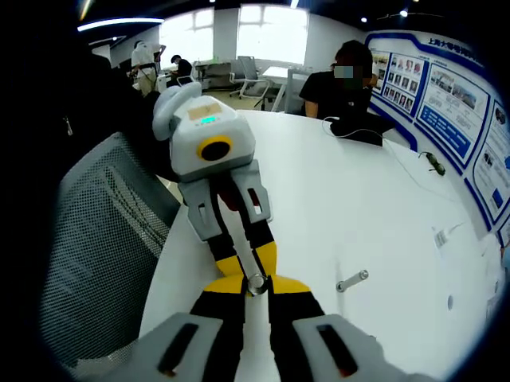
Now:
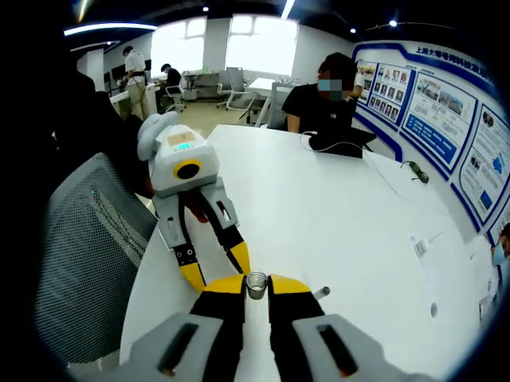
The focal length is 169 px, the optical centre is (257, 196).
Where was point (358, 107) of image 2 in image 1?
[372, 96]
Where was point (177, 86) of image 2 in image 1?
[188, 76]
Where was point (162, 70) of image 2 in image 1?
[173, 61]
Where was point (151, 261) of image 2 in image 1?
[172, 251]
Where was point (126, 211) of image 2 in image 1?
[145, 197]
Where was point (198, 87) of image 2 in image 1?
[210, 77]
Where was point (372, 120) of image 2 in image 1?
[387, 110]
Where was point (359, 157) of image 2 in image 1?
[379, 144]
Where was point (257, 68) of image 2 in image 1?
[269, 58]
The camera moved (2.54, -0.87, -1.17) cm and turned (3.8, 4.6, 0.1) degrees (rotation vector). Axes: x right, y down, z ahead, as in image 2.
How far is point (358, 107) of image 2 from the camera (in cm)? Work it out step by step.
In image 1: (372, 96)
Lens distortion: too large to triangulate
Depth ≈ 282.6 cm
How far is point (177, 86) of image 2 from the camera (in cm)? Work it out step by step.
In image 1: (188, 76)
Lens distortion: too large to triangulate
Depth ≈ 259.0 cm
